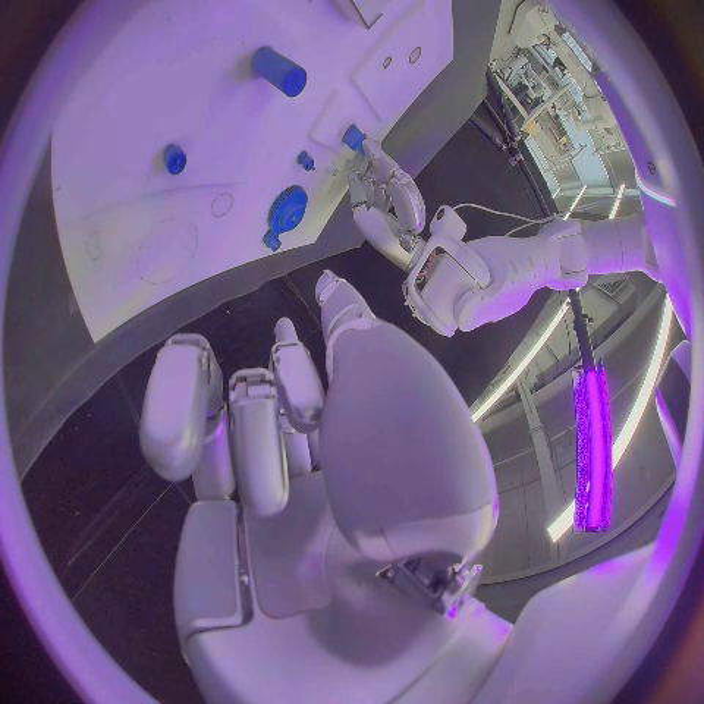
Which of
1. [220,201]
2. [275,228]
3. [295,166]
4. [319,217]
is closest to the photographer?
[220,201]

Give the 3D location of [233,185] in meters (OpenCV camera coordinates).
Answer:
(-0.104, -0.125, 0.144)

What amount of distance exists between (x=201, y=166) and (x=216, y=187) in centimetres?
2.9

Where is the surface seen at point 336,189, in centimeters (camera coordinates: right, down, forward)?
(-1.5, -22.6, 30.2)

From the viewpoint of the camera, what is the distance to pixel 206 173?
10.9 centimetres

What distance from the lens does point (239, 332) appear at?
0.78 m

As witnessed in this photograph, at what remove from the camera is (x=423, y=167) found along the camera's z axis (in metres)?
0.53

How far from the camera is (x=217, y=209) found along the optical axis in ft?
0.49

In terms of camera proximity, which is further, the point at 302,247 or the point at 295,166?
the point at 302,247

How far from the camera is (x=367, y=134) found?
21.5 centimetres

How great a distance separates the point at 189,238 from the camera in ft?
0.47

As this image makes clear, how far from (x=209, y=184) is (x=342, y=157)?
196 mm

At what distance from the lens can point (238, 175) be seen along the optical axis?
138mm

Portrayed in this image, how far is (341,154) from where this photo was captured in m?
0.23

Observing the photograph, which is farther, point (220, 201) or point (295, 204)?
point (295, 204)

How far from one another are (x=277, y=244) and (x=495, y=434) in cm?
305.2

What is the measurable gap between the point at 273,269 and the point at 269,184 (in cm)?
18.5

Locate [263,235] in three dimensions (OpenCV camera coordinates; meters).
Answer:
(-0.115, -0.131, 0.247)

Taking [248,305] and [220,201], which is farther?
[248,305]

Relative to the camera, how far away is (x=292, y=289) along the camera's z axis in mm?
987

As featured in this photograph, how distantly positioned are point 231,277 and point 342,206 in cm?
25.3

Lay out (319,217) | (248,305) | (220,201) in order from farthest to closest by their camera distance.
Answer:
(248,305)
(319,217)
(220,201)

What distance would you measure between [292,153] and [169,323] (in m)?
0.22
